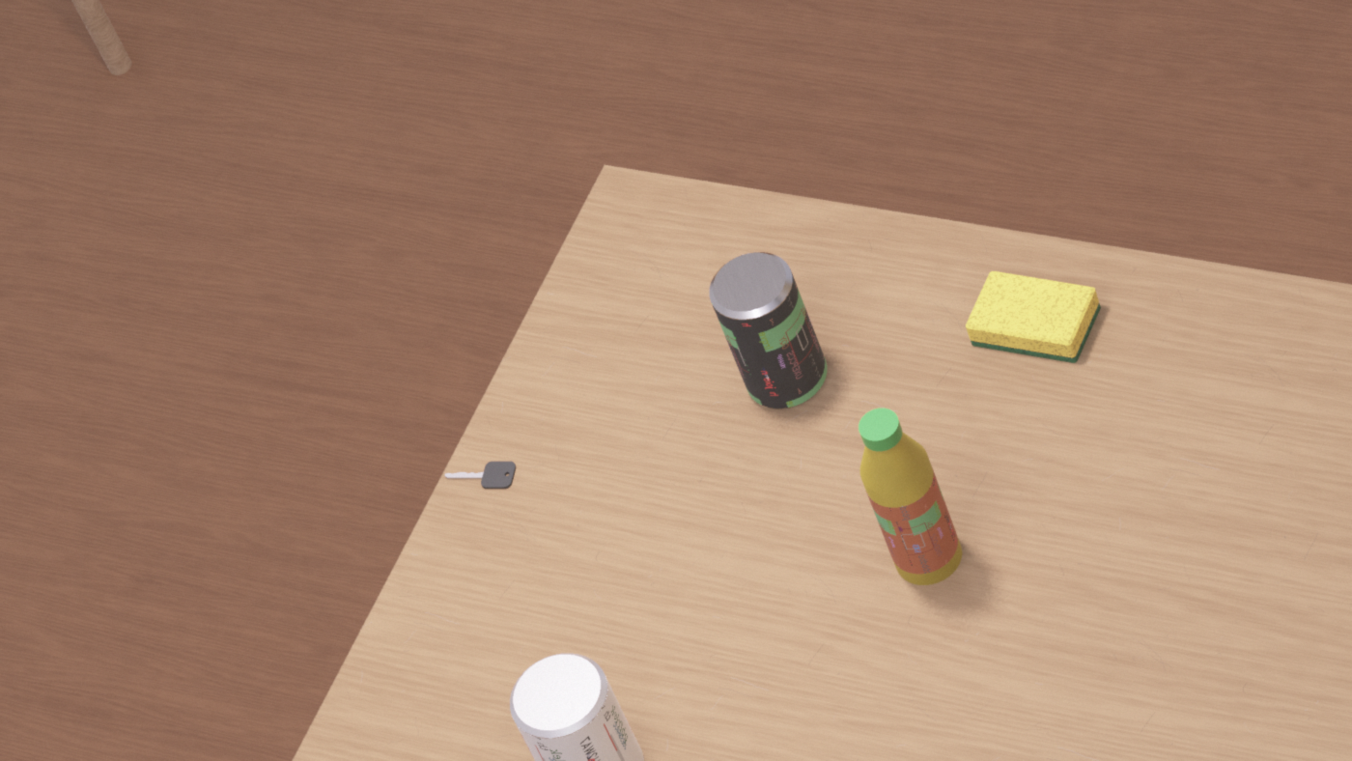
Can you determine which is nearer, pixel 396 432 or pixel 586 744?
pixel 586 744

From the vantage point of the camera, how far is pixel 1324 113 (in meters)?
4.84

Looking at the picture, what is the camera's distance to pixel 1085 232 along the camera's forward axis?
4.83 m

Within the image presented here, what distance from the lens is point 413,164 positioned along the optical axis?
5.15 meters

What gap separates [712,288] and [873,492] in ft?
0.81

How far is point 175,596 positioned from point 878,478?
5.495 feet

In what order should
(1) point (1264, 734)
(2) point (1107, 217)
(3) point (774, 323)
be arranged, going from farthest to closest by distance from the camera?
(2) point (1107, 217), (3) point (774, 323), (1) point (1264, 734)

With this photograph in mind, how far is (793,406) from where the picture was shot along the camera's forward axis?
3553 millimetres

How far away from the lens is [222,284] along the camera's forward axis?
5116 millimetres

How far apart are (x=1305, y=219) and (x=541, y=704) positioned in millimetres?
1688

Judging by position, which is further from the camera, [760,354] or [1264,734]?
[760,354]

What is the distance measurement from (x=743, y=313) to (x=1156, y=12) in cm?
163.7

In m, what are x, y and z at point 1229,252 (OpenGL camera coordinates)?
(0.579, 0.134, -4.759)

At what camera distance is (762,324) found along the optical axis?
3476 millimetres

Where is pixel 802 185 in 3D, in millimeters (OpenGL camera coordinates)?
(138, 213, -4976)

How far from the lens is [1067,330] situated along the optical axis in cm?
350.1

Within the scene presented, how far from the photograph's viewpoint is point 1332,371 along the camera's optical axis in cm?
344.2

